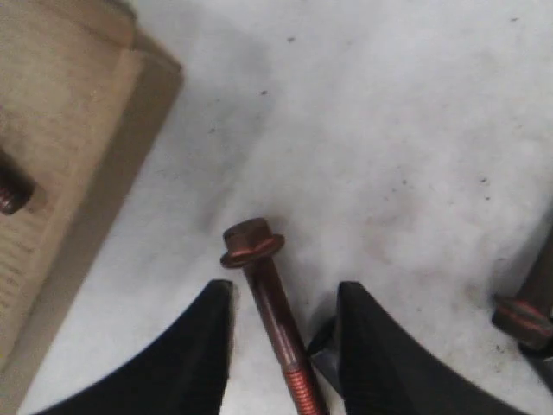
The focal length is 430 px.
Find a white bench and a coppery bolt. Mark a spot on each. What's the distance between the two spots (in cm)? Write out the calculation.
White bench: at (389, 130), depth ≈ 13.2 cm
Coppery bolt: at (263, 277), depth ≈ 12.6 cm
Gap across the image ≈ 5.8 cm
Depth gap = 13.2 − 12.6 = 0.6 cm
Distance = √(gap across the image² + depth gap²) = √(5.8² + 0.6²) = 5.8 cm
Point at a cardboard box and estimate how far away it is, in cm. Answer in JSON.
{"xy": [79, 130], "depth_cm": 13.4}
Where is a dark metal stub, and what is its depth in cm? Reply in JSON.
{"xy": [13, 191], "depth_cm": 13.3}
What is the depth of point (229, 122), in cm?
13.3
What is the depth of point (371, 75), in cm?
13.0
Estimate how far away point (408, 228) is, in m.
0.135
